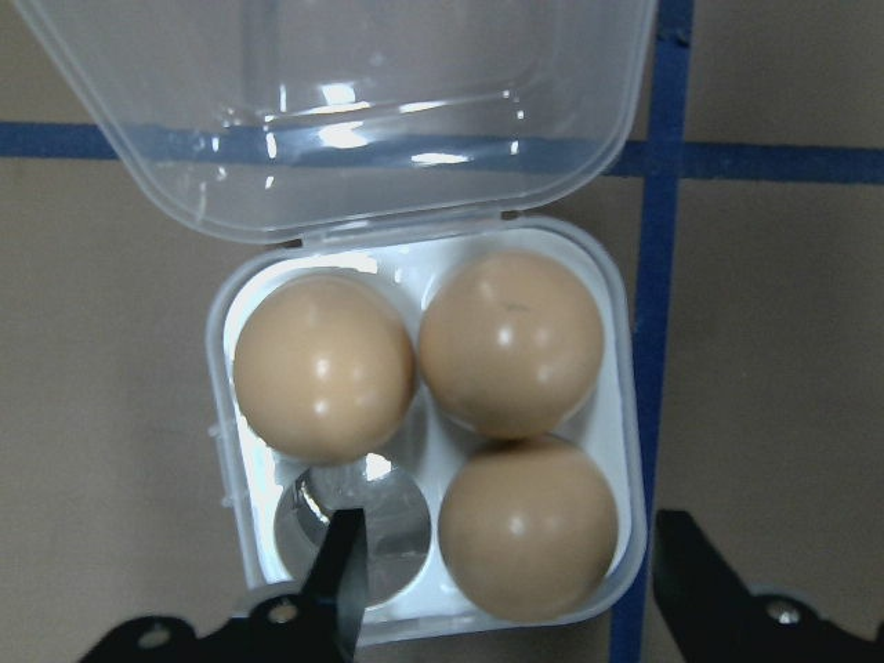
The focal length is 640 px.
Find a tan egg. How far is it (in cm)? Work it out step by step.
Pixel: (529, 511)
Opposite edges: (511, 444), (545, 619)
Apparent span = sqrt((545 - 511)^2 + (619 - 444)^2) = 178 px
Physical span ≈ 3.9 cm
Distance = focal length * physical span / apparent span = 640 * 3.9 / 178 = 14.0 cm
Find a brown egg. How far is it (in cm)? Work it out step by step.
Pixel: (323, 359)
Opposite edges: (323, 275), (323, 462)
Apparent span = 462 - 275 = 187 px
Physical span ≈ 4.2 cm
Distance = focal length * physical span / apparent span = 640 * 4.2 / 187 = 14.4 cm
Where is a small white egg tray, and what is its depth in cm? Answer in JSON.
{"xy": [406, 268], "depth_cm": 15.5}
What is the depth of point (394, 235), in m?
0.155
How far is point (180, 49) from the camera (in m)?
0.177
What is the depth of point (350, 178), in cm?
18.1
